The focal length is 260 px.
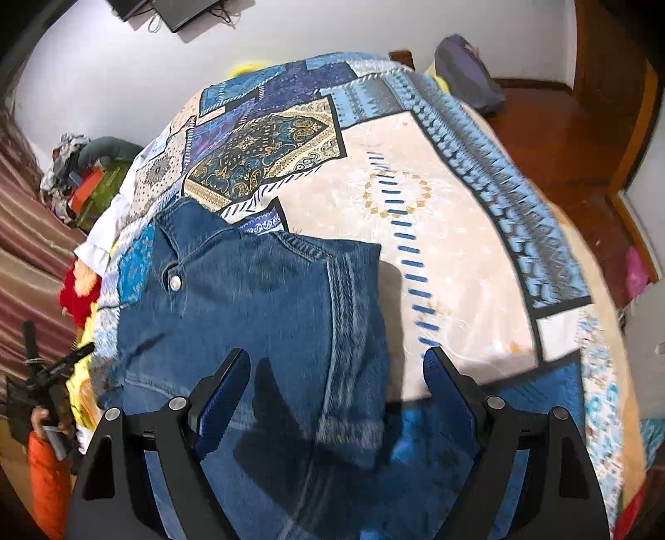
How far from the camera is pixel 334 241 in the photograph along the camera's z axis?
171 millimetres

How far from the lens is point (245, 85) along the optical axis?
495 millimetres

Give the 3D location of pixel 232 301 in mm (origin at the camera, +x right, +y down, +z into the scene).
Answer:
(-83, 17, 194)

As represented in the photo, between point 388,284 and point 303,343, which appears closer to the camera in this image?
point 303,343

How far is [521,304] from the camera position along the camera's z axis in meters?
0.125

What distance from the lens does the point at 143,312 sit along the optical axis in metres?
0.307

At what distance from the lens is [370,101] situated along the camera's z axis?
286 millimetres

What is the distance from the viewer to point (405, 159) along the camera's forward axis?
22.2cm

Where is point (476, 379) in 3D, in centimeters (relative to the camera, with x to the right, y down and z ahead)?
(7.9, 5.6, 12.0)

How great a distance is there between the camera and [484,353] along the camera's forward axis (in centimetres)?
12.4

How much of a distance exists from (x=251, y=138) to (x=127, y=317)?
36.6cm

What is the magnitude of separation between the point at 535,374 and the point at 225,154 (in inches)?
15.82

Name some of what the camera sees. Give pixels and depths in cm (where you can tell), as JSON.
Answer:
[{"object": "quilt", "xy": [457, 249], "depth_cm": 15.2}, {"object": "jacket", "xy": [250, 311], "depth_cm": 17.7}, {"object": "orange sleeve", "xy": [46, 486]}]

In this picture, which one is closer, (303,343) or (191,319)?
(303,343)

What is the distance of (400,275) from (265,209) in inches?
6.45

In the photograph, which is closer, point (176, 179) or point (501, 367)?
point (501, 367)

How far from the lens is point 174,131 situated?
1.759 feet

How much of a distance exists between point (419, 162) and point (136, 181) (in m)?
0.756
